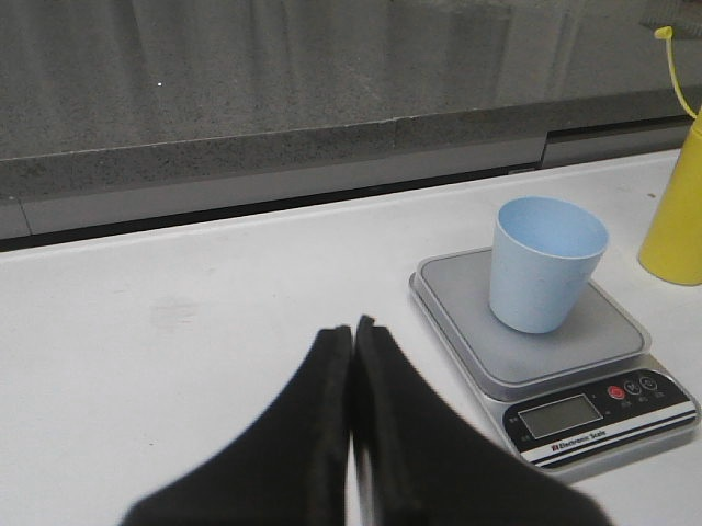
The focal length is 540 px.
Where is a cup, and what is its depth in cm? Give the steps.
Position in the image: (550, 243)
Edge pixels: (503, 322), (567, 202)
Span in pixels = sqrt((567 - 503)^2 + (322 - 202)^2) = 136 px
True span: about 10.2 cm
Distance from the camera = focal length * true span / span in pixels = 540 * 10.2 / 136 = 40.5 cm
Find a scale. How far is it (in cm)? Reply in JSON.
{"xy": [578, 399], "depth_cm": 38.1}
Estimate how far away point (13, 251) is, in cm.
52.5
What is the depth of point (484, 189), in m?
0.651
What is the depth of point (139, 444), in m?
0.363
